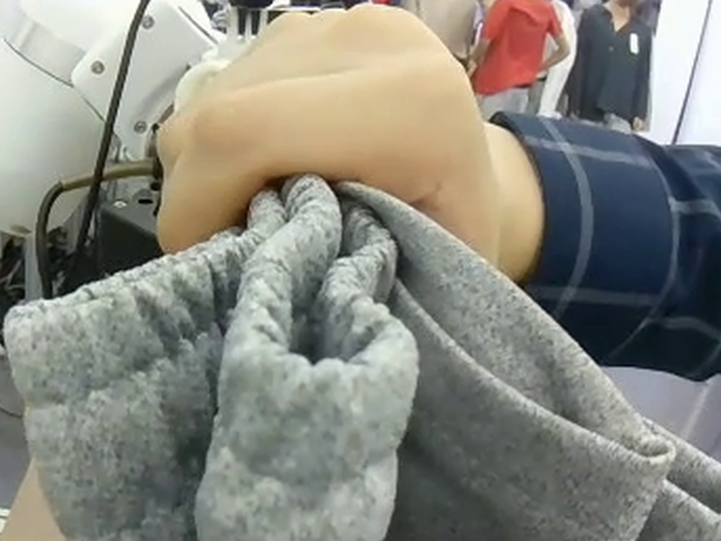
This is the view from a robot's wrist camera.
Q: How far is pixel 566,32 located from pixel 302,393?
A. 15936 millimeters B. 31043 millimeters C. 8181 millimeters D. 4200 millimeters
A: D. 4200 millimeters
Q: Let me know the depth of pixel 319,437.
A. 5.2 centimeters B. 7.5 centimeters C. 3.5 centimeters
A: B. 7.5 centimeters
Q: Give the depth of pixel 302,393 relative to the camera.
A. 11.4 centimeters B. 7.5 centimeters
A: B. 7.5 centimeters
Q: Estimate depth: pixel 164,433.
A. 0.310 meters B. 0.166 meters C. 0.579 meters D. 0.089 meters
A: D. 0.089 meters
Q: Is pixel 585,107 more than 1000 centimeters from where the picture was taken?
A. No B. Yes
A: A. No
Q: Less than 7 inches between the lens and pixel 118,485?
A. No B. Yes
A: B. Yes
